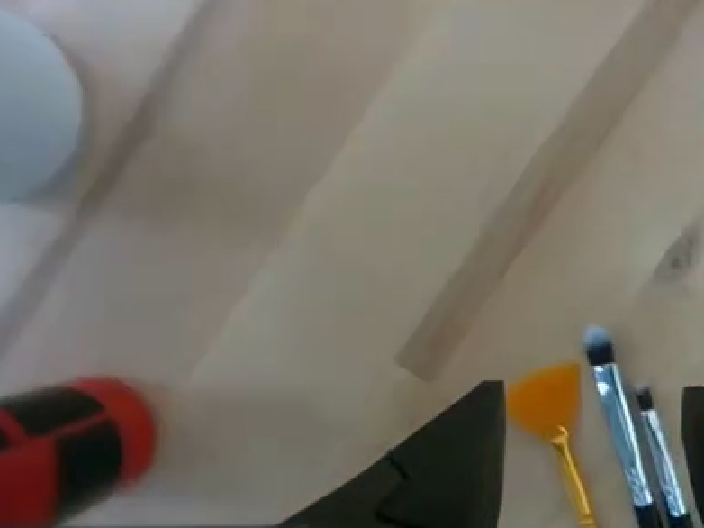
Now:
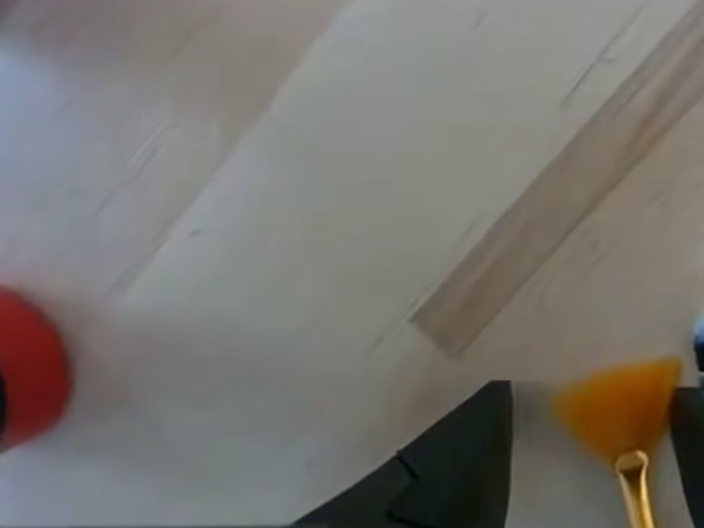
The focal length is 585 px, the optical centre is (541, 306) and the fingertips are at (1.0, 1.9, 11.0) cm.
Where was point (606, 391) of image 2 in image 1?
[533, 389]
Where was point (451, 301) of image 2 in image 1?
[422, 342]
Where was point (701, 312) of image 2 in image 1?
[586, 328]
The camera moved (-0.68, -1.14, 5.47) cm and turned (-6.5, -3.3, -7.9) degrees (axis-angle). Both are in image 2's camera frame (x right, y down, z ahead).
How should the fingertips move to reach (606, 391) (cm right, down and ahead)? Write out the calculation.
In image 1: (533, 389)
Lens distortion: small
Corrected for the turn = (533, 389) rotated by (6.5, 3.3, 7.9) degrees = (560, 323)
Parallax in y = 323 - 391 = -68 px
Pixels from centre = 323 - 306 = 17 px
Depth = (focal length · move down - pixels from centre · move ahead) / parallax = (585 · (-1.14) - 17 · 5.47) / (-68) = (-666.9 - 92.99) / (-68) = -759.89 / (-68) = 11.2 cm
Right of the camera = (x - centre x) · depth / focal length = (606 - 541) · 11.2 / 585 = 1.2 cm
Down from the camera = (y - centre y) · depth / focal length = (391 - 306) · 11.2 / 585 = 1.6 cm
Offset = (right, down, depth) - fingertips = (1.2, 1.6, 11.2) - (1.0, 1.9, 11.0) = (0.2, -0.3, 0.2) cm
Would closing now pinch that exact spot? yes
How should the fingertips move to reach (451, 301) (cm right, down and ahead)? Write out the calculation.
In image 1: (422, 342)
Lens distortion: small
Corrected for the turn = (422, 342) rotated by (6.5, 3.3, 7.9) degrees = (457, 261)
Parallax in y = 261 - 301 = -40 px
Pixels from centre = 261 - 306 = -45 px
Depth = (focal length · move down - pixels from centre · move ahead) / parallax = (585 · (-1.14) - (-45) · 5.47) / (-40) = (-666.9 - (-246.15)) / (-40) = -420.75 / (-40) = 10.5 cm
Right of the camera = (x - centre x) · depth / focal length = (451 - 541) · 10.5 / 585 = -1.6 cm
Down from the camera = (y - centre y) · depth / focal length = (301 - 306) · 10.5 / 585 = -0.1 cm
Offset = (right, down, depth) - fingertips = (-1.6, -0.1, 10.5) - (1.0, 1.9, 11.0) = (-2.6, -2.0, -0.5) cm
Would closing now pinch that exact spot? no
